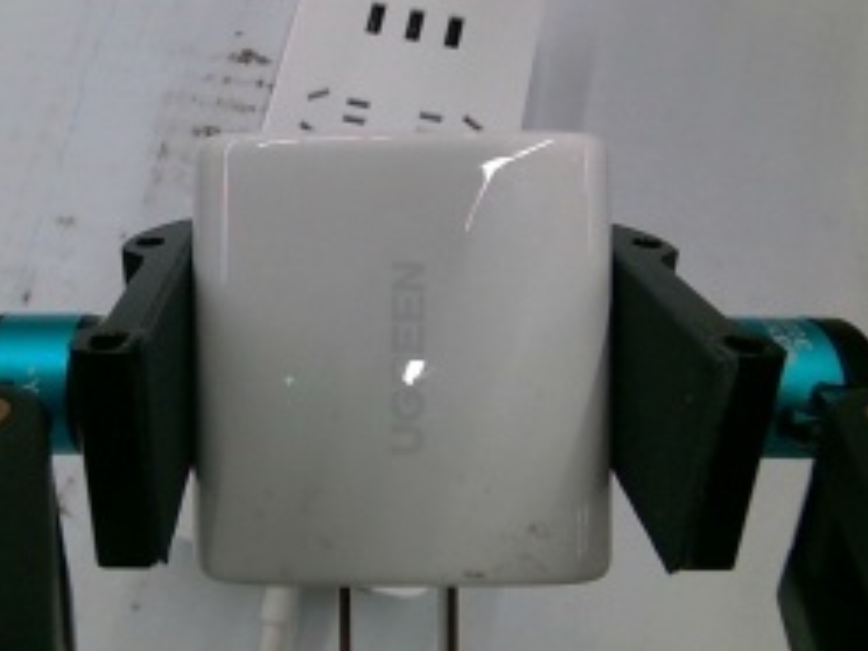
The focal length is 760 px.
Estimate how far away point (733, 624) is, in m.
0.23
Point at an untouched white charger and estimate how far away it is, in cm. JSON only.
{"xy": [400, 253], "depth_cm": 8.8}
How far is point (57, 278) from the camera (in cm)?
28.2
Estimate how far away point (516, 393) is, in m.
0.09
